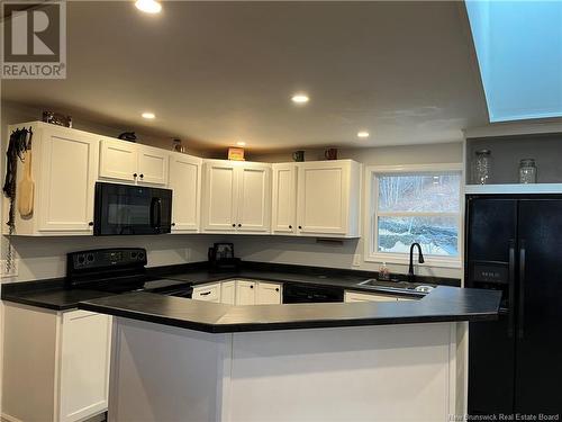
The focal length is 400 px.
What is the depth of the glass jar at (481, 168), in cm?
333.8
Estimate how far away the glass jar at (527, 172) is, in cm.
314.3
